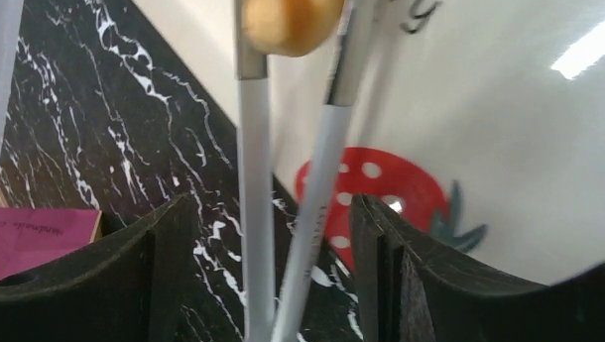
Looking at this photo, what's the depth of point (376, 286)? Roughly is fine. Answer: It's 10 cm away.
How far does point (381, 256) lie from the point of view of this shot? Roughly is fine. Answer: Estimated at 10 cm.
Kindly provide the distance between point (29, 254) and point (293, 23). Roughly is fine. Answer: roughly 29 cm
